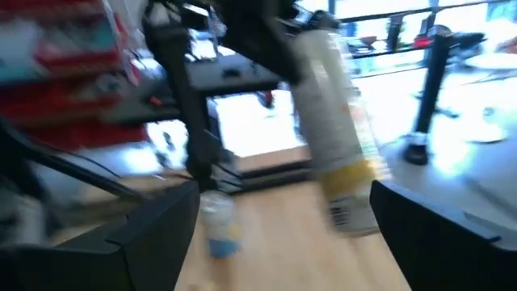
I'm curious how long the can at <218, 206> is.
13.1 cm
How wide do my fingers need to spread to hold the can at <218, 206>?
5.8 cm
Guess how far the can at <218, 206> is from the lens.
46.8 cm
